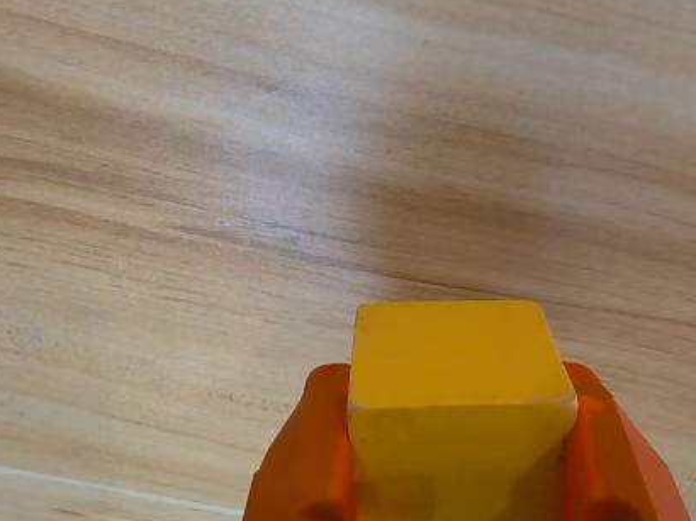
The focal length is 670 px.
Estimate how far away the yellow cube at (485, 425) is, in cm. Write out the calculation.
Actual size: about 4.0 cm
Edges: (349, 430), (573, 423)
Size in the image = sqrt((573 - 349)^2 + (430 - 423)^2) = 224 px
Depth = focal length * actual size / size in the image = 670 * 4.0 / 224 = 12.0 cm
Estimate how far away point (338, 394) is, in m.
0.130
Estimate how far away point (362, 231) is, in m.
0.180
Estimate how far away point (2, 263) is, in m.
0.183
